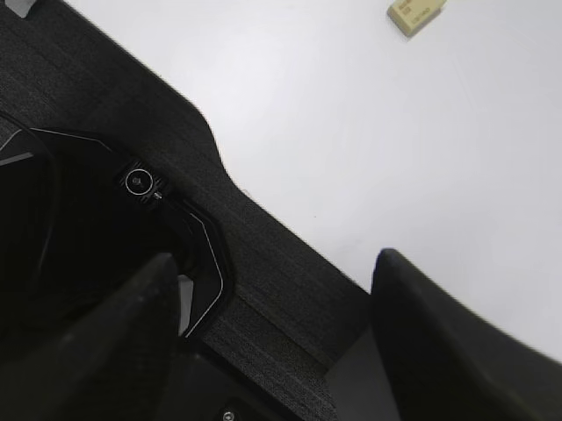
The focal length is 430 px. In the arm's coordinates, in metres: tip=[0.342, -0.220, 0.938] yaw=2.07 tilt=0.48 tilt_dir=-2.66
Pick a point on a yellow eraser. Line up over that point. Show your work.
Yellow eraser: at (408, 13)
Going straight down, the gripper lands at: (266, 225)
Gap right in the image ~ 0.088 m
Gap up in the image ~ 0.148 m
Image right, in the arm's axes = (cos(yaw), sin(yaw)) = (cos(2.07), sin(2.07)) = (-0.479, 0.878)
Image up, in the arm's axes = (-sin(yaw), cos(yaw)) = (-0.878, -0.479)
Move = gap right * image right + gap up * image up = 0.088 * (-0.479, 0.878) + 0.148 * (-0.878, -0.479) = (-0.172, 0.006) m
New position = tip + move = (0.342, -0.220) + (-0.172, 0.006) = (0.170, -0.214) m
Length of the move = sqrt((-0.172)**2 + 0.006**2) = 0.172 m
Lined up before moving (within 0.02 m)? 0.172 >= 0.02, so no
